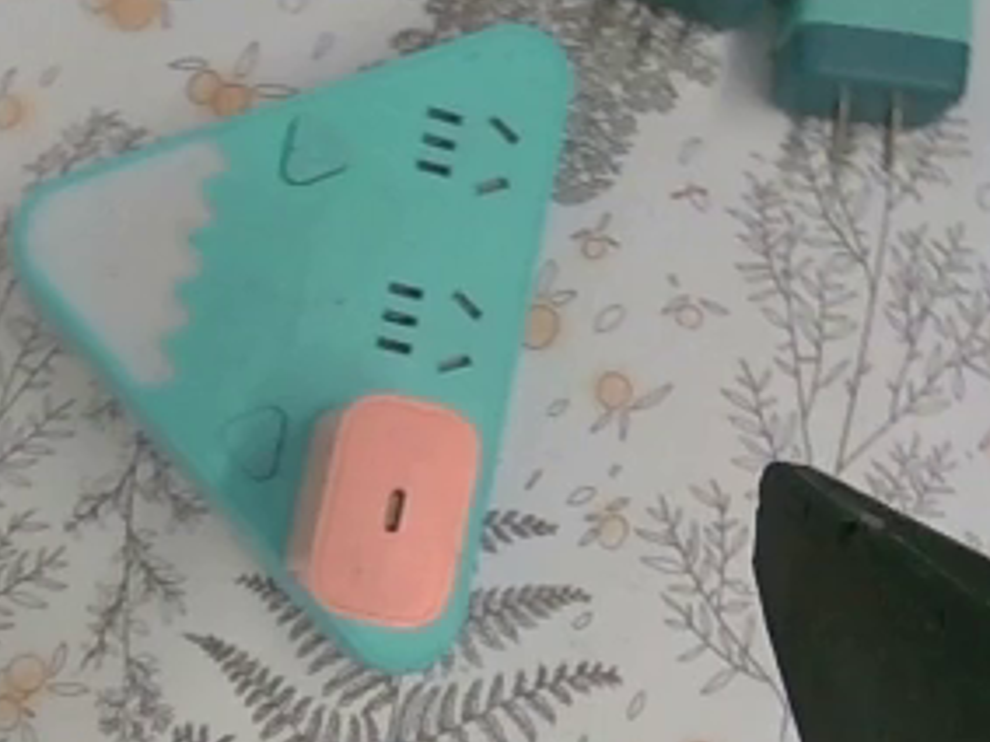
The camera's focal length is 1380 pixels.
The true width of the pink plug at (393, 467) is 3.2 centimeters.
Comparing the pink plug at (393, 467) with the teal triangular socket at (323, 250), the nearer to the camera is the pink plug.
